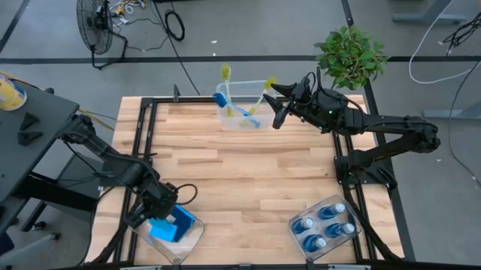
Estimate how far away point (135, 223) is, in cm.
70.0
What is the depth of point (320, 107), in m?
0.61
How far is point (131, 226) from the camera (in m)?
0.69
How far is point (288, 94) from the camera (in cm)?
74.5
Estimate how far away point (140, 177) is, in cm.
64.5
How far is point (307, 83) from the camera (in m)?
0.71
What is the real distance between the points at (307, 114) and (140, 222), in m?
0.58
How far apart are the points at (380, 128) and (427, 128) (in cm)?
15.9
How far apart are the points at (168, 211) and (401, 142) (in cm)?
75.3
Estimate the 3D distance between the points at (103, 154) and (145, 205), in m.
0.20
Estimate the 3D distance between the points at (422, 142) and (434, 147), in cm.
6.2
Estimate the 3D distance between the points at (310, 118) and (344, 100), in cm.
10.7
